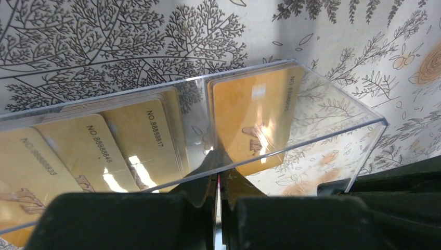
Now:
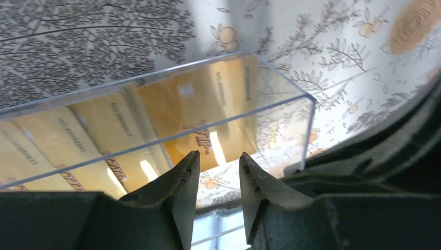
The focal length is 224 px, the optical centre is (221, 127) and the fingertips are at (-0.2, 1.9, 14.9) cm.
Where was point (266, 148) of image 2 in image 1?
[289, 168]
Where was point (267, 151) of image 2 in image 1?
[290, 171]
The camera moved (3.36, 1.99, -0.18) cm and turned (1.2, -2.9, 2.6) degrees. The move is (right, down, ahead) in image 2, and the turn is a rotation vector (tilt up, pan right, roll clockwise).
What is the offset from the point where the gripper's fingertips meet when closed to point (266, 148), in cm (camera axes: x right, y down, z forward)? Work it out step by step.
Match in image 1: (289, 168)
Lens distortion: small
Corrected for the turn = (289, 168) rotated by (-1.2, 2.9, -2.6) degrees = (304, 170)
Shift in x = 304 - 266 = 38 px
Pixels from centre = 304 - 221 = 83 px
Depth = (focal length * move right - pixels from centre * move ahead) / shift = (224 * 3.36 - 83 * (-0.18)) / 38 = (752.64 - (-14.94)) / 38 = 767.58 / 38 = 20.2 cm
Right of the camera = (x - centre x) * depth / focal length = (266 - 221) * 20.2 / 224 = 4.1 cm
Down from the camera = (y - centre y) * depth / focal length = (148 - 127) * 20.2 / 224 = 1.9 cm
Offset = (right, down, depth) - fingertips = (4.1, 1.9, 20.2) - (-0.2, 1.9, 14.9) = (4.3, 0.0, 5.3) cm
If I closed now, would that point be between the fingertips? no
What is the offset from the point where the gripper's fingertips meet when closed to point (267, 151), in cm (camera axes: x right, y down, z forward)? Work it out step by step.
Match in image 1: (290, 171)
Lens distortion: small
Corrected for the turn = (290, 171) rotated by (-1.2, 2.9, -2.6) degrees = (305, 173)
Shift in x = 305 - 267 = 38 px
Pixels from centre = 305 - 221 = 84 px
Depth = (focal length * move right - pixels from centre * move ahead) / shift = (224 * 3.36 - 84 * (-0.18)) / 38 = (752.64 - (-15.12)) / 38 = 767.76 / 38 = 20.2 cm
Right of the camera = (x - centre x) * depth / focal length = (267 - 221) * 20.2 / 224 = 4.1 cm
Down from the camera = (y - centre y) * depth / focal length = (151 - 127) * 20.2 / 224 = 2.2 cm
Offset = (right, down, depth) - fingertips = (4.1, 2.2, 20.2) - (-0.2, 1.9, 14.9) = (4.3, 0.3, 5.3) cm
If I closed now, would that point be between the fingertips? no
